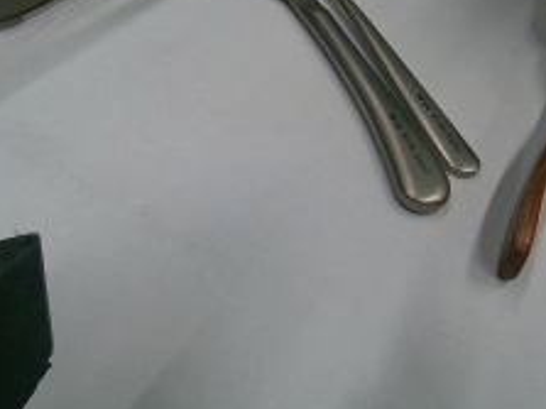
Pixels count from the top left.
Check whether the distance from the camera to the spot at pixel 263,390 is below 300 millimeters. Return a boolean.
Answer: true
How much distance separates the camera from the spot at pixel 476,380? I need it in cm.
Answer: about 13.6 centimeters
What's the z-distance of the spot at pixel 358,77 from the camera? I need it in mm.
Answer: about 205 millimeters
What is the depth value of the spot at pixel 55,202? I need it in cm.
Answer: about 15.3 centimeters
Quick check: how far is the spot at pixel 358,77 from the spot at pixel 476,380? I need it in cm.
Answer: about 11.8 centimeters
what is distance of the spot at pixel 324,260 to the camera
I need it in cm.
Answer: about 15.3 centimeters
